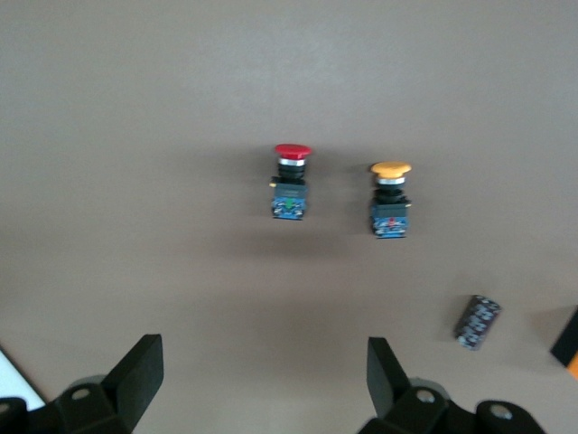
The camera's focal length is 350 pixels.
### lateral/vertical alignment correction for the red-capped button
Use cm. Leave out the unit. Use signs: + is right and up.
1.2, 10.5

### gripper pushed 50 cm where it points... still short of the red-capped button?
no

